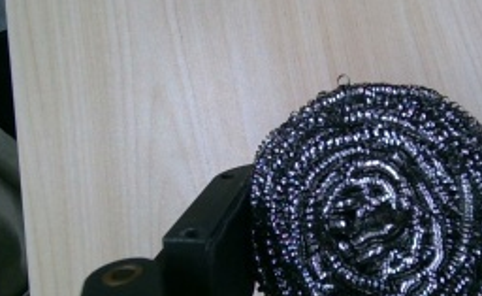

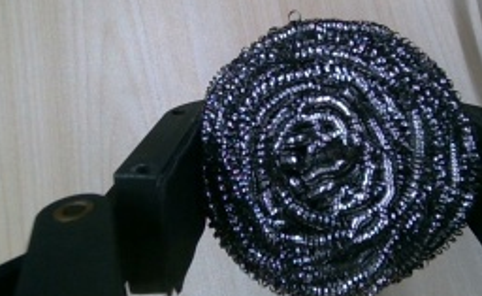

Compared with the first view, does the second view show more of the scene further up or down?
down

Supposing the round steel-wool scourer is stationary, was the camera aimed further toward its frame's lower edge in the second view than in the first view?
yes

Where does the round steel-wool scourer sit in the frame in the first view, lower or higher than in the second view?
lower

